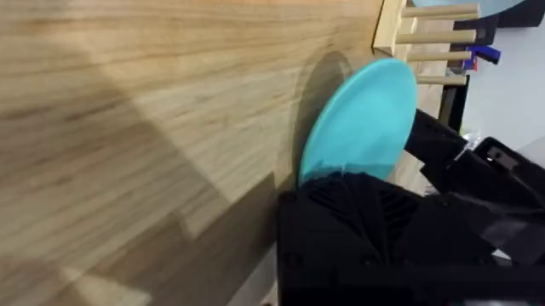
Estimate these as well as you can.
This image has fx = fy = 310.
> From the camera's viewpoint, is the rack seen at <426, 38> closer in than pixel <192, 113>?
No.
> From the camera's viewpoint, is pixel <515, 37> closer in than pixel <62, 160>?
No.
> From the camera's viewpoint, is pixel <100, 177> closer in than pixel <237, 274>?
Yes.
